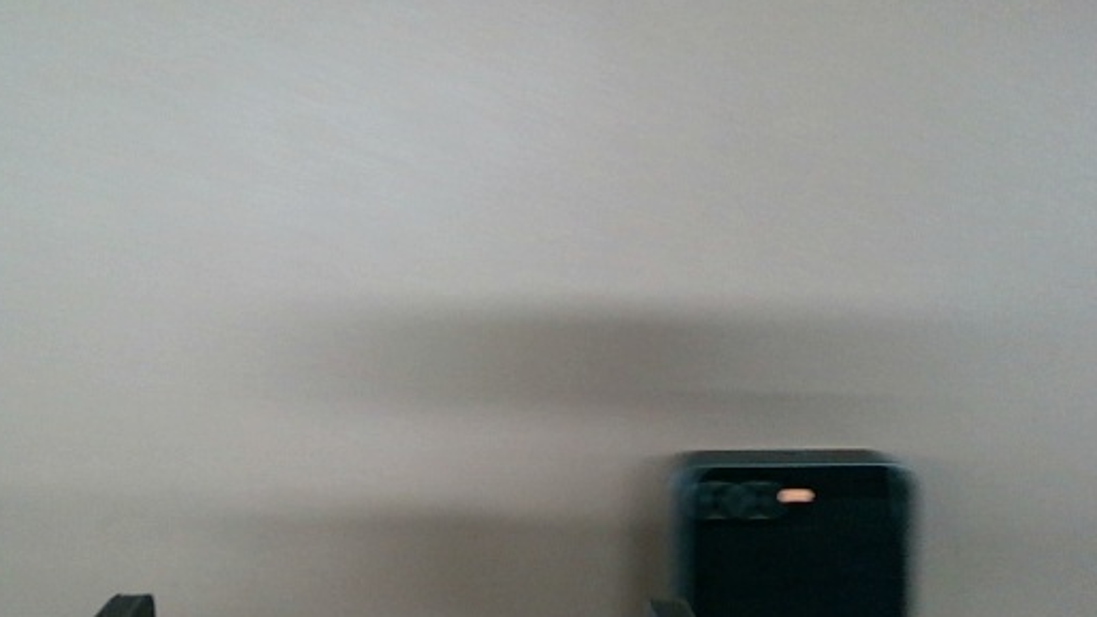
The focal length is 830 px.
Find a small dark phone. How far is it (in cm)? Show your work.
Location: (792, 539)
Opposite edges: (675, 583), (908, 583)
Size in pixels = 908 - 675 = 233 px
Real size ≈ 6.9 cm
Distance = focal length · real size / size in pixels = 830 · 6.9 / 233 = 24.6 cm
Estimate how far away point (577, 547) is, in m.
0.27
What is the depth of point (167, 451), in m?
0.27
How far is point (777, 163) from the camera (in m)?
0.25
